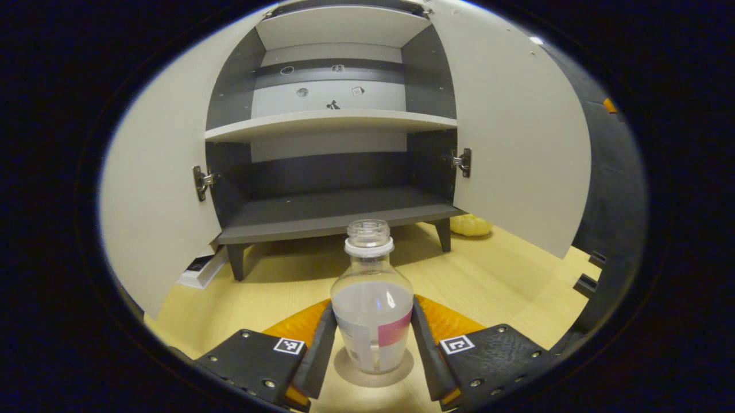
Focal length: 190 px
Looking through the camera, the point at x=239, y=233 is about 9.9 in away.
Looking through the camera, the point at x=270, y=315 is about 9.0 in away.
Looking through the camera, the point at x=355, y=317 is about 4.1 in away.
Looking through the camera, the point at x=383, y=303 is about 4.3 in away.
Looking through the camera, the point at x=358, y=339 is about 4.2 in away.
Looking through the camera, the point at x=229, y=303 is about 8.9 in away.
